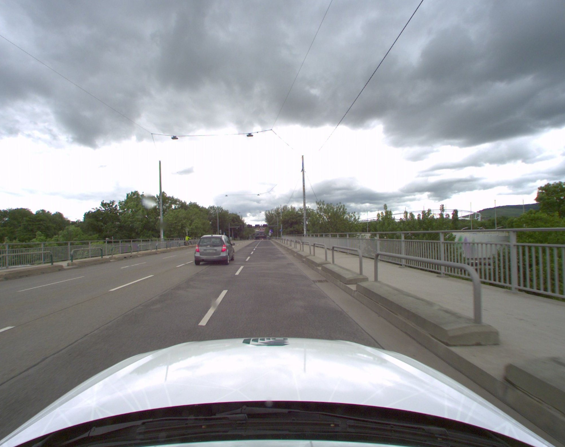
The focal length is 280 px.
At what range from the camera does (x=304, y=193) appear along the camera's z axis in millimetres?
38225

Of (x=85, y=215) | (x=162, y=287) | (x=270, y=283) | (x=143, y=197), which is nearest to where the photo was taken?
(x=162, y=287)

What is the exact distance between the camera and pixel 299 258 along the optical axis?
1674 centimetres

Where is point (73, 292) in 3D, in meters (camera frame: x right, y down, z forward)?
(-5.77, 1.87, 7.14)

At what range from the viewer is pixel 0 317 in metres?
4.79

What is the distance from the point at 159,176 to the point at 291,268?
31.0 metres

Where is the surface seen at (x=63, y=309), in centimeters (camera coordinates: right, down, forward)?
(-449, 172, 526)

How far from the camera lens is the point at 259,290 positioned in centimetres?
743

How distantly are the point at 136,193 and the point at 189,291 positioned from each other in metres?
68.9

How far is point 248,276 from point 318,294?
141 inches

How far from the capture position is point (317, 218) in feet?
118

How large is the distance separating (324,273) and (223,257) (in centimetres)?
533

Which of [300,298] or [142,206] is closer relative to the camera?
[300,298]

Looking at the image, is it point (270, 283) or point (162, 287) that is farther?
point (270, 283)

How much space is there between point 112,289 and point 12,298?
90.6 inches

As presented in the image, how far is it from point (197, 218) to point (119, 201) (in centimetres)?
2608

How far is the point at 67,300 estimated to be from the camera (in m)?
6.05

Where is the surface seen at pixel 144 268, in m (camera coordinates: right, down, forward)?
(-6.70, 2.15, 12.80)

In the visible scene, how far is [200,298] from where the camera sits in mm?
6401

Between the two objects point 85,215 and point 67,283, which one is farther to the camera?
point 85,215

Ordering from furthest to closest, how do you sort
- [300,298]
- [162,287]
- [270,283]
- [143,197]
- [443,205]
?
1. [143,197]
2. [443,205]
3. [270,283]
4. [162,287]
5. [300,298]

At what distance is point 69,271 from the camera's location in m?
12.9

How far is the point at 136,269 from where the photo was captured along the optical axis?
40.4 feet
